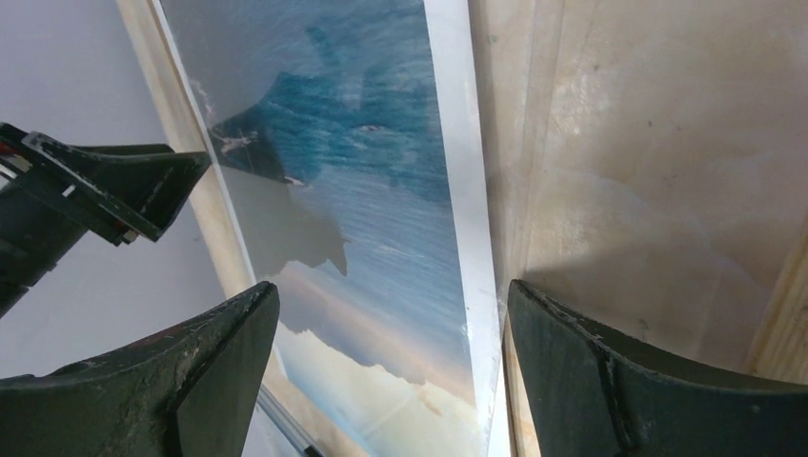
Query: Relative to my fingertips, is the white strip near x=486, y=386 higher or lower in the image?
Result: lower
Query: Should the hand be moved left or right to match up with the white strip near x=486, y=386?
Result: right
